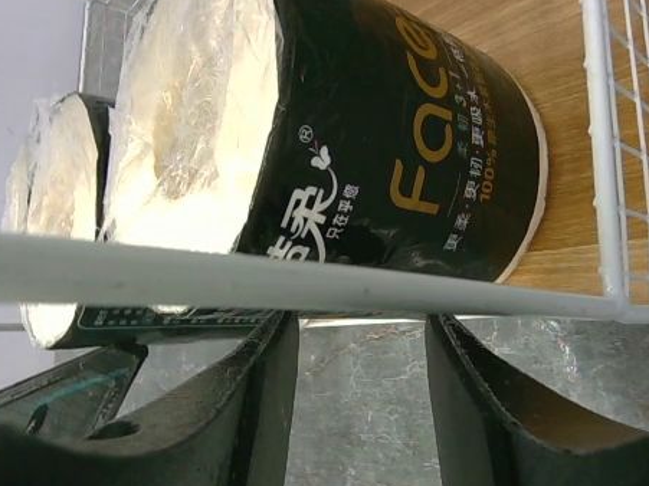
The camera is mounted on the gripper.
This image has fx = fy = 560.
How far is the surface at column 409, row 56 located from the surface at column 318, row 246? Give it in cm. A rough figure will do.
~5 centimeters.
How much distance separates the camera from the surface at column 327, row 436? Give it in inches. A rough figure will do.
~11 inches.
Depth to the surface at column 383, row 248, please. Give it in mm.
~138 millimeters.
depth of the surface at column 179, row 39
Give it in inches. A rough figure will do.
~6 inches.
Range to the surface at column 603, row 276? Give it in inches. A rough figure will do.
~4 inches.
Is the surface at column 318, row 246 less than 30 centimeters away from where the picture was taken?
Yes.
